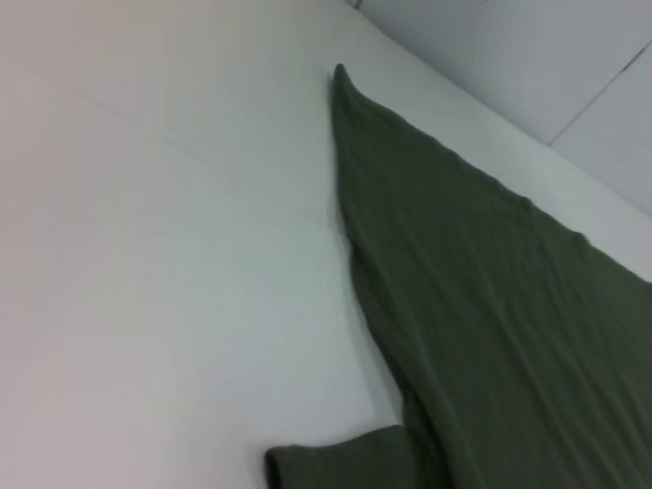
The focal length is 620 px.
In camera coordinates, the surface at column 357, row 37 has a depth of 79 cm.
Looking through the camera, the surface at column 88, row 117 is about 32 cm away.
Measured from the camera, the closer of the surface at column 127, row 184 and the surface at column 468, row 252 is the surface at column 127, row 184.
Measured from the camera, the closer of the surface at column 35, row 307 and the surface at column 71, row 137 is the surface at column 35, row 307.
